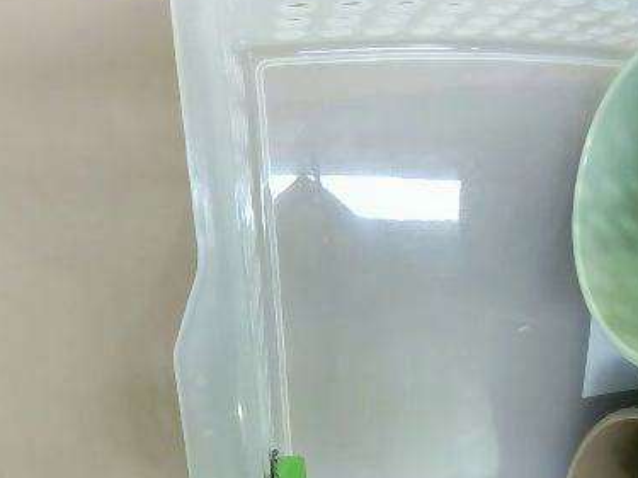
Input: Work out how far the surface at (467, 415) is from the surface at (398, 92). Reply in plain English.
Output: The surface at (467, 415) and the surface at (398, 92) are 0.107 metres apart.
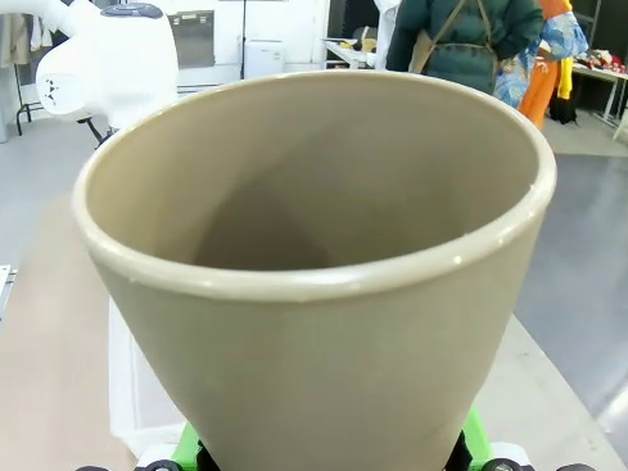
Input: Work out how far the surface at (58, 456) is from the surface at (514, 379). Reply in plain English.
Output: The surface at (58, 456) and the surface at (514, 379) are 1.634 metres apart.
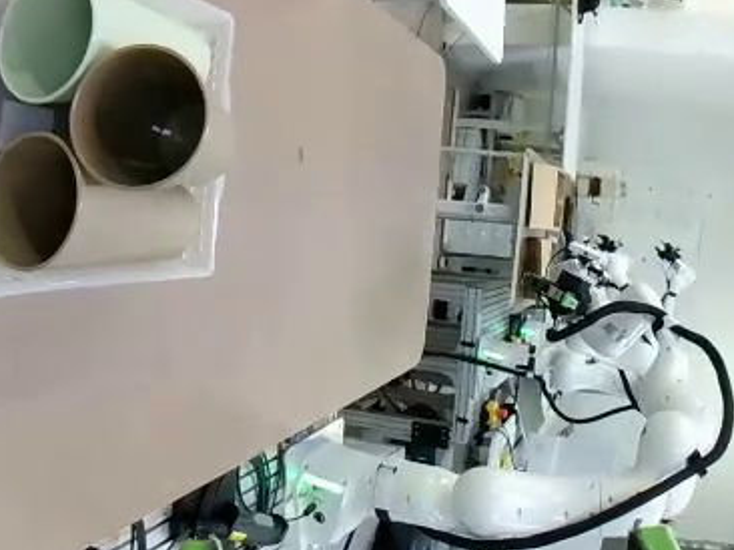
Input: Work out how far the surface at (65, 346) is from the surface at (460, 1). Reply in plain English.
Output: The surface at (65, 346) and the surface at (460, 1) are 1.220 metres apart.
